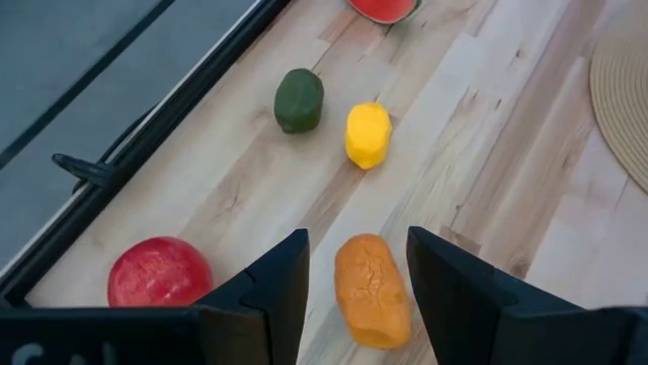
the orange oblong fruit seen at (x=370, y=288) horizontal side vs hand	right
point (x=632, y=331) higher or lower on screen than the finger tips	lower
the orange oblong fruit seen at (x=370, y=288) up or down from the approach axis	down
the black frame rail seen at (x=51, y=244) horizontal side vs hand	left
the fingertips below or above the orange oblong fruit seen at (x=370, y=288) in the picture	above
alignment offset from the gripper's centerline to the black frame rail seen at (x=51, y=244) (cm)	30.0 left, 11.8 down
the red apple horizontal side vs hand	left
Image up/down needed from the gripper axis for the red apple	down
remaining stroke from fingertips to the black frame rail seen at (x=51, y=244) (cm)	20.0
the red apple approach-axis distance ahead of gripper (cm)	12.3
